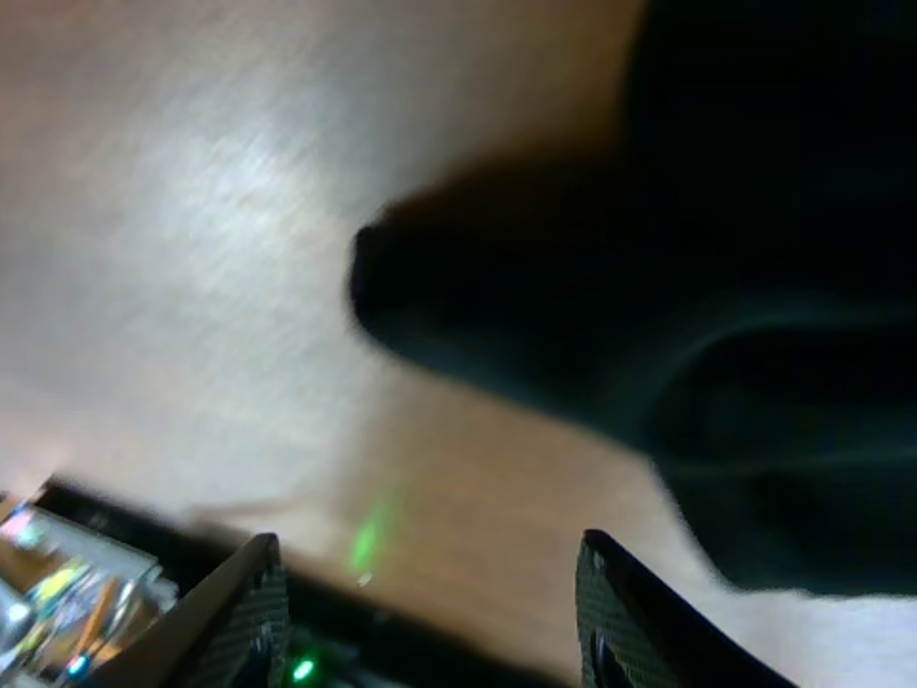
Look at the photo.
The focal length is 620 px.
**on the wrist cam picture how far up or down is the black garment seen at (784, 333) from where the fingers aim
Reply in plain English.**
Looks like 1.2 inches up.

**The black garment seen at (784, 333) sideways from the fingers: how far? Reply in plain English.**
From here, 2.3 inches to the right.

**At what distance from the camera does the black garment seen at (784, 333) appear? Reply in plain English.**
Somewhere near 3.9 inches.

